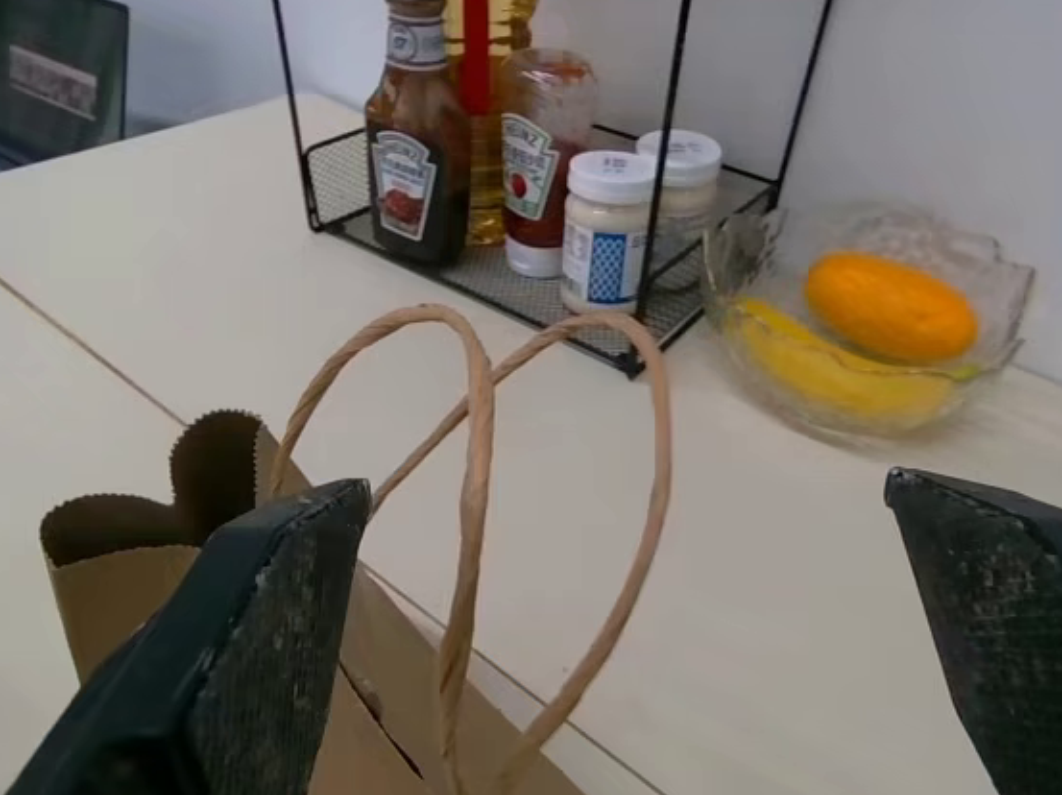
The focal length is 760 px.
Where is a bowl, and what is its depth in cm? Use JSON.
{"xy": [807, 373], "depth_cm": 42.7}
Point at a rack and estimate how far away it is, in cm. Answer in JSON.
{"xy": [335, 192], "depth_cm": 63.8}
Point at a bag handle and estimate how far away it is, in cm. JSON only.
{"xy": [475, 356], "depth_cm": 17.2}
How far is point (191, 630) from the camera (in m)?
0.062
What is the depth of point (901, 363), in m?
0.481
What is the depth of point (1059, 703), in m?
0.068
